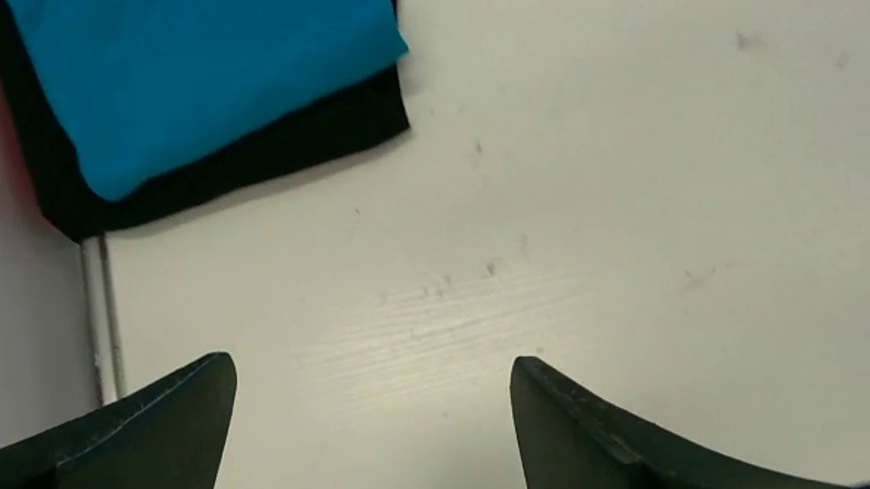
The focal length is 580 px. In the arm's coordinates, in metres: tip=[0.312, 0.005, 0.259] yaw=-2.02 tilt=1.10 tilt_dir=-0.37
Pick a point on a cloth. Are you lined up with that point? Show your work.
Cloth: pixel (171, 47)
Going straight down, the gripper lands at: (439, 401)
Gap right in the image ≈ -0.164 m
Gap up in the image ≈ 0.224 m
Image right, in the arm's axes = (cos(yaw), sin(yaw)) = (cos(-2.02), sin(-2.02)) = (-0.434, -0.901)
Image up, in the arm's axes = (-sin(yaw), cos(yaw)) = (0.901, -0.434)
Move = gap right · image right + gap up · image up = -0.164 · (-0.434, -0.901) + 0.224 · (0.901, -0.434) = (0.273, 0.051) m
Goal = tip + move = (0.312, 0.005) + (0.273, 0.051) = (0.585, 0.056) m
Length of the move = √(0.273² + 0.051²) = 0.278 m
Lined up (within 0.02 m)? 0.278 ≥ 0.02, so no
